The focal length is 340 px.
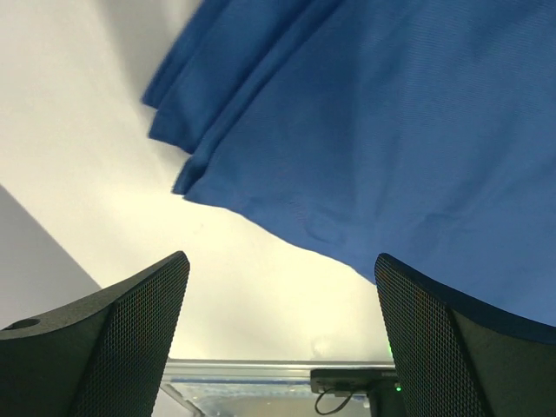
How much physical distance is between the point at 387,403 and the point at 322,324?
15.3 centimetres

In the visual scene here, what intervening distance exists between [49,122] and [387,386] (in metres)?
0.40

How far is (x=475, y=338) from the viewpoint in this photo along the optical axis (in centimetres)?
7.2

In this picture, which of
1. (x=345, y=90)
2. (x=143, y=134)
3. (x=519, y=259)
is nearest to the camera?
(x=345, y=90)

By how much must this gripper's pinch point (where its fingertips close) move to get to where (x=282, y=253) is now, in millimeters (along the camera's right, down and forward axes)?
(0, 7, 72)

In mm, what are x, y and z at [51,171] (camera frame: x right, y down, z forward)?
(-121, -21, 174)

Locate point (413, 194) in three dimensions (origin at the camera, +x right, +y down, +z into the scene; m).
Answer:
(0.064, -0.008, 0.168)

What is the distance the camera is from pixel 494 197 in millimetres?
168

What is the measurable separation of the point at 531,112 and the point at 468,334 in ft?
0.34

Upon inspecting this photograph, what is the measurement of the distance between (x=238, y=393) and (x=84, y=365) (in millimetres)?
463

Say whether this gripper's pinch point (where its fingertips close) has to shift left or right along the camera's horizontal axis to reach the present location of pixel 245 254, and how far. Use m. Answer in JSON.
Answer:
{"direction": "left", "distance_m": 0.024}

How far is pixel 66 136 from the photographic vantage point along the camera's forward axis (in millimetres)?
156

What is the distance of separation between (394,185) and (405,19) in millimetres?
76

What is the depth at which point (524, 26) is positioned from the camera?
0.11 meters

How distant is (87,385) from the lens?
7.3cm

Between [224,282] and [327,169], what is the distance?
0.14 m

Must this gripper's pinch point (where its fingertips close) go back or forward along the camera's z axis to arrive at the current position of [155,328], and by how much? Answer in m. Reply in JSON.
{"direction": "back", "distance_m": 0.038}

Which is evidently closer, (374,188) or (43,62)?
(43,62)

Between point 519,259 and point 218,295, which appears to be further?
point 218,295

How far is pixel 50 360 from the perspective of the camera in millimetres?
62

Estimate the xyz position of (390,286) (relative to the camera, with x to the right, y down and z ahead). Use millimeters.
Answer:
(40, 28, 128)

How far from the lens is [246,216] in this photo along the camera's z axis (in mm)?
185

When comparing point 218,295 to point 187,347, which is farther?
point 187,347

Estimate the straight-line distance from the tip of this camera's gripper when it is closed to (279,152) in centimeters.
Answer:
4.6

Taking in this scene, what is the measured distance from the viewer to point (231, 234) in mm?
207

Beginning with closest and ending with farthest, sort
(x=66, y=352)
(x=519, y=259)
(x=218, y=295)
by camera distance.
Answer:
(x=66, y=352), (x=519, y=259), (x=218, y=295)

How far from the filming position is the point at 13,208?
19.9cm
